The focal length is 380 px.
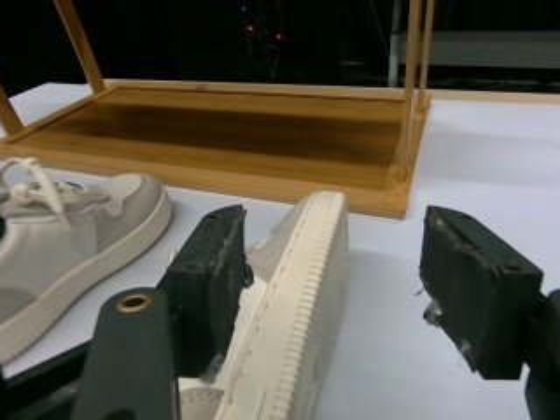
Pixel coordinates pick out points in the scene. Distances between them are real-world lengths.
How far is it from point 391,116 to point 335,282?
10.88 inches

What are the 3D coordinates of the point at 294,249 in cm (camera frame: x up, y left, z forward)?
(-1.6, -0.6, 15.7)

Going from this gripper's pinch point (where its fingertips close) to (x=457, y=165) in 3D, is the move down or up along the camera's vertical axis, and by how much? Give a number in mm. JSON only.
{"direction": "up", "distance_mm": 47}

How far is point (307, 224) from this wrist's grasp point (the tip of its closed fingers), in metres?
0.055

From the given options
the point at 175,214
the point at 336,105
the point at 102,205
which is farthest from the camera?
the point at 336,105

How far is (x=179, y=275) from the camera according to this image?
72 mm

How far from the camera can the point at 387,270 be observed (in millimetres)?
236

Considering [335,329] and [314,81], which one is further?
[314,81]

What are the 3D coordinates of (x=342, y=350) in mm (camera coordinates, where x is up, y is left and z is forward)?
(-74, -33, 197)

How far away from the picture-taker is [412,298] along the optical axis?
217 millimetres

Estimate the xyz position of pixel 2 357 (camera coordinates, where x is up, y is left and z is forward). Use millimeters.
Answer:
(-81, 152, 215)

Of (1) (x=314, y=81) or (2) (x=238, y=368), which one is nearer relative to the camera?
(2) (x=238, y=368)

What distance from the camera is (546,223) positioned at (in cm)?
25.1

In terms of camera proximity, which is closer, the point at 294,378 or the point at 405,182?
the point at 294,378

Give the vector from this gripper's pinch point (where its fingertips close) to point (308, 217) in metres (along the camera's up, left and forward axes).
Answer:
(0.005, 0.002, 0.058)

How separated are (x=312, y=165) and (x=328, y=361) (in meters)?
0.191

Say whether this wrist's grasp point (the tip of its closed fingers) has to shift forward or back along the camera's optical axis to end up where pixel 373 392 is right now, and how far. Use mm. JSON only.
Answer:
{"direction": "forward", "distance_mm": 66}

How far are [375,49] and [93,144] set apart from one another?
190.7cm

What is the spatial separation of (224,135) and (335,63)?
1.799 m

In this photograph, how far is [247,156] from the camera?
0.363 meters

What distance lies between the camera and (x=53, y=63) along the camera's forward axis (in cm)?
140.9

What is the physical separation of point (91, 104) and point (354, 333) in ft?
1.605

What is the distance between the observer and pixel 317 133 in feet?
1.260

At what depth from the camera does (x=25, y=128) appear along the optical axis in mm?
469

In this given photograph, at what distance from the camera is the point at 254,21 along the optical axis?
74.98 inches

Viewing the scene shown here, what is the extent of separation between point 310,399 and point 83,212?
18.1cm

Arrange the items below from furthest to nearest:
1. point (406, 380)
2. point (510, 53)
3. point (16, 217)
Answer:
1. point (510, 53)
2. point (16, 217)
3. point (406, 380)
